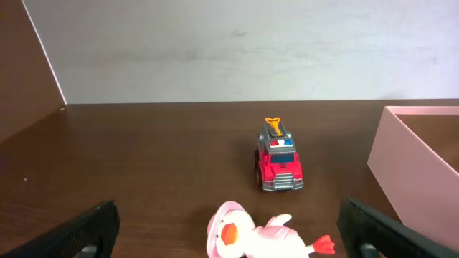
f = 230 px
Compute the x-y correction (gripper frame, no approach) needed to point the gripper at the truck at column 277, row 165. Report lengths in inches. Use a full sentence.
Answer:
In the tool frame, pointing the fingers straight at the truck at column 277, row 165 calls for a shift of 2.6 in to the right and 4.6 in down.
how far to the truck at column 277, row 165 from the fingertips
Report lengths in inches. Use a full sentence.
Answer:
From the end effector fingertips to the truck at column 277, row 165 it is 9.5 in.
